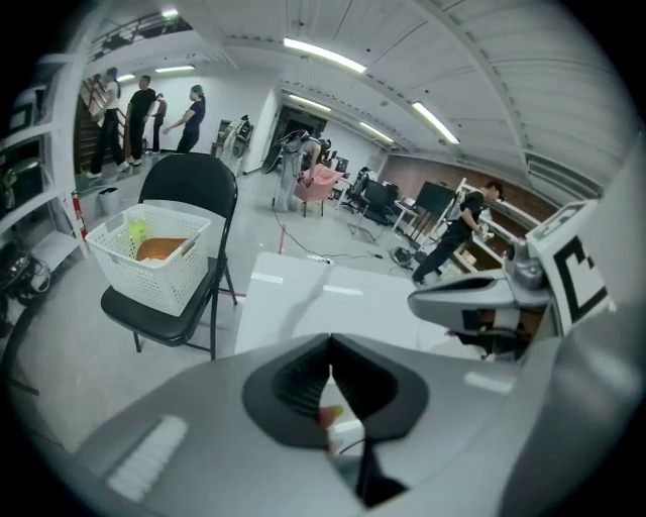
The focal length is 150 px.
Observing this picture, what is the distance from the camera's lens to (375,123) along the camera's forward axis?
148.13 inches

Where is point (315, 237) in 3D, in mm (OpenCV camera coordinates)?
(-164, -271, 1976)

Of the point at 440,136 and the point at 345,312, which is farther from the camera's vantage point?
the point at 440,136

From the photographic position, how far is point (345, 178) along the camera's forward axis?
327.9 cm

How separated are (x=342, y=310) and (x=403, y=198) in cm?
531.1

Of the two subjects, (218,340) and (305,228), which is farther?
(305,228)

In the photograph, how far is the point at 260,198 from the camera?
2.430 meters

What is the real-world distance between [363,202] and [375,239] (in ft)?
2.407

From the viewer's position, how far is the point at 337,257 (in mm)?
1769

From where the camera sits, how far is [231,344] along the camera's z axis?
0.652 m

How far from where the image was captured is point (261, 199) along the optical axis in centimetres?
240.7

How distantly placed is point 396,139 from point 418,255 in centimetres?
415.3

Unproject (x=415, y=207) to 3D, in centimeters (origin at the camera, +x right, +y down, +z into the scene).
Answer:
(256.1, -149.7, 399.1)

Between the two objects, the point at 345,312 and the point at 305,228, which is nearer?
the point at 345,312

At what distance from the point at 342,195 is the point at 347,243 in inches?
70.10

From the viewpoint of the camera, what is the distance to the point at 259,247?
1.392 meters

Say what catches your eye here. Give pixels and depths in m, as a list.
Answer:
- table (314, 298): 0.574 m

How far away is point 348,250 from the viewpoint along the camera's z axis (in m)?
2.022
